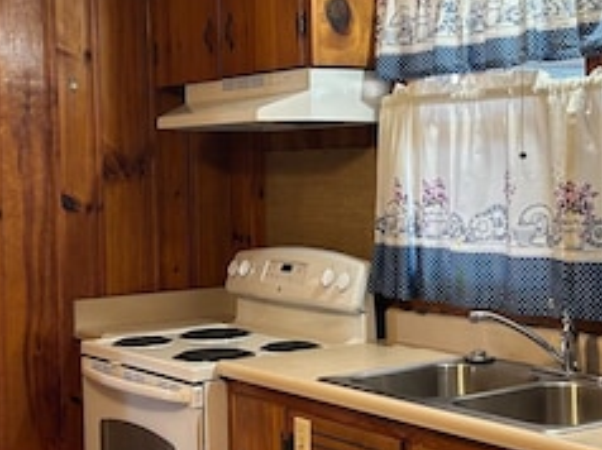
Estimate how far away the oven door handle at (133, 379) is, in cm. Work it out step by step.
Endpoints: (82, 370), (199, 399)
Actual span ~ 34.2 cm
Span in the image = sqrt((199 - 82)**2 + (399 - 370)**2) = 121 px
Focal length ~ 1180 px
Depth = focal length * actual span / span in the image = 1180 * 34.2 / 121 = 333.5 cm
